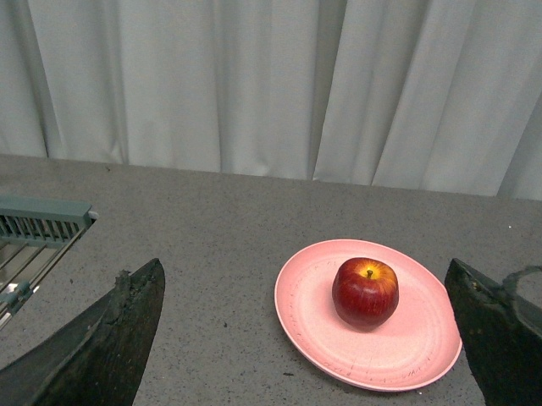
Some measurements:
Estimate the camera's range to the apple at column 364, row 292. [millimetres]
Approx. 370 millimetres.

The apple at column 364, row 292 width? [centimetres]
Approx. 7.3 centimetres.

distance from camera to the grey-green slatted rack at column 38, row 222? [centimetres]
Approx. 61.3 centimetres.

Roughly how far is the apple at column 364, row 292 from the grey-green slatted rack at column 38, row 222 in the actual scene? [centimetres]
Approx. 58.5 centimetres.

